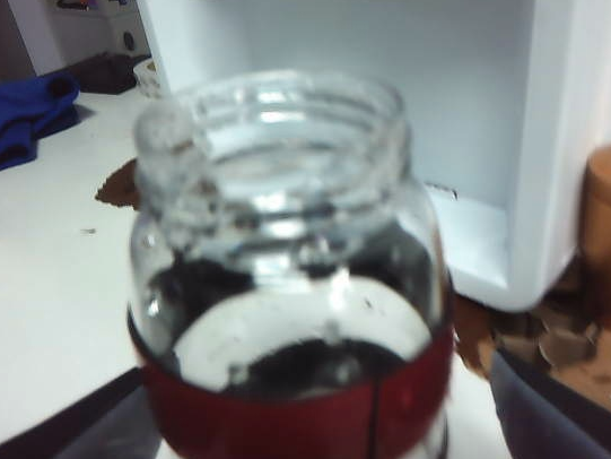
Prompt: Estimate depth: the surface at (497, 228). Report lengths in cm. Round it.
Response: around 24 cm

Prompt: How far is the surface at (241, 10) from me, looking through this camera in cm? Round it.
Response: around 30 cm

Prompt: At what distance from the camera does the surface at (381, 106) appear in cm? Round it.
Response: around 27 cm

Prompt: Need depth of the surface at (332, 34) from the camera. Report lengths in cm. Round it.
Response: around 27 cm

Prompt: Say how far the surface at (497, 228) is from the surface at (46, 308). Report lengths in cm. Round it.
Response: around 23 cm

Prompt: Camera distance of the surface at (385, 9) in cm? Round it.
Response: around 24 cm

